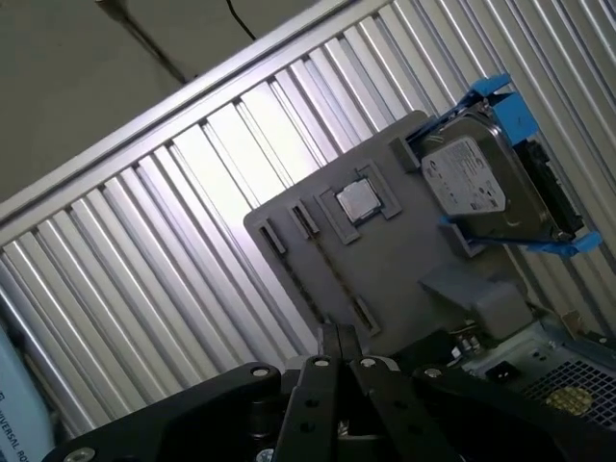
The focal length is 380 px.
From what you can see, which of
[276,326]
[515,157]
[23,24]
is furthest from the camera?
[23,24]

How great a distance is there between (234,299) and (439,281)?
0.642 feet

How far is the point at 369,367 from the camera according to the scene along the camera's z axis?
11.3 centimetres

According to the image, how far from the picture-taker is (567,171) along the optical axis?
1.235ft

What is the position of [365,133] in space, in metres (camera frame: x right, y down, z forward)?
(0.055, -0.099, 0.370)

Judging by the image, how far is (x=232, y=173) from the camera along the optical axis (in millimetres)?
372

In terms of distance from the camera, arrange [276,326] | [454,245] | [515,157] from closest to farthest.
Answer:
[515,157]
[454,245]
[276,326]

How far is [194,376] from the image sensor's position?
38.1 centimetres

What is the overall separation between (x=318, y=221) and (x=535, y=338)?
0.243 metres

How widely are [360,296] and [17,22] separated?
45.60 inches

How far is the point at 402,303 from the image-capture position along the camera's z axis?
1.222ft

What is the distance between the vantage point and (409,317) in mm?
373

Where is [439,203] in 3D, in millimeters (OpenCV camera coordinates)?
(124, -30, 361)

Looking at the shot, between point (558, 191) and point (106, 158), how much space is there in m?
0.381

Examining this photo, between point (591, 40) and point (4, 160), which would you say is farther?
point (4, 160)

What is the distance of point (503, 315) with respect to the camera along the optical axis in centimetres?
23.7

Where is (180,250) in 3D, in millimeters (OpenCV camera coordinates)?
(-127, 15, 375)

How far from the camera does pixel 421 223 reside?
36.9 cm

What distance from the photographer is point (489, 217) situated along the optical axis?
287mm

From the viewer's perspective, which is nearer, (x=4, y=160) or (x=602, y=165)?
(x=602, y=165)

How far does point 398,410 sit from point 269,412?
0.129ft

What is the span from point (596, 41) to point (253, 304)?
16.60 inches

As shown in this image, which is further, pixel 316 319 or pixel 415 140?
pixel 316 319
